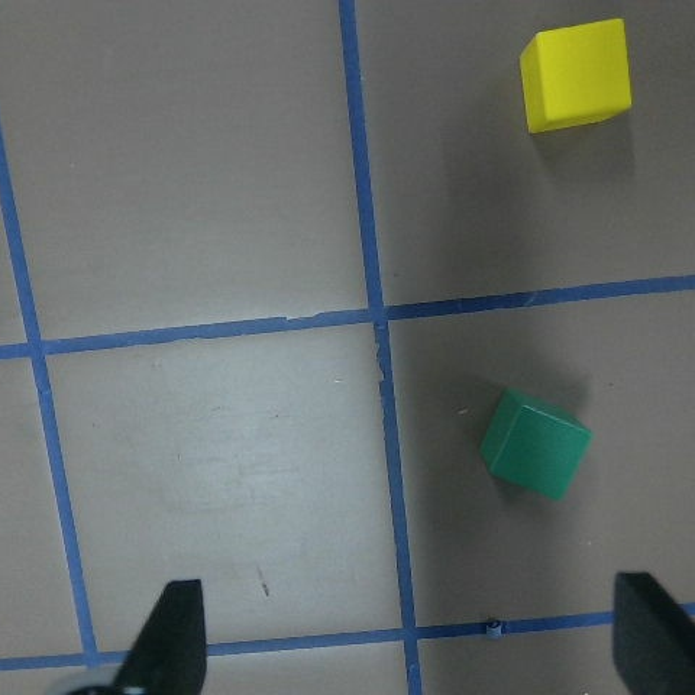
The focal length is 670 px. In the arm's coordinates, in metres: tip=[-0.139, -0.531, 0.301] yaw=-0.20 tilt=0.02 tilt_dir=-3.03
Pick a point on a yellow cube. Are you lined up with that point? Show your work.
Yellow cube: pixel (574, 65)
Where the gripper would land: (382, 380)
Offset right in the image ≈ 0.111 m
Offset up in the image ≈ 0.189 m
Image right, in the arm's axes = (cos(yaw), sin(yaw)) = (cos(-0.20), sin(-0.20)) = (0.980, -0.199)
Image up, in the arm's axes = (-sin(yaw), cos(yaw)) = (0.199, 0.980)
Move = offset right × image right + offset up × image up = 0.111 × (0.980, -0.199) + 0.189 × (0.199, 0.980) = (0.146, 0.163) m
New position = tip + move = (-0.139, -0.531) + (0.146, 0.163) = (0.007, -0.368) m
Length of the move = √(0.146² + 0.163²) = 0.219 m
Lined up (within 0.02 m)? 0.219 ≥ 0.02, so no
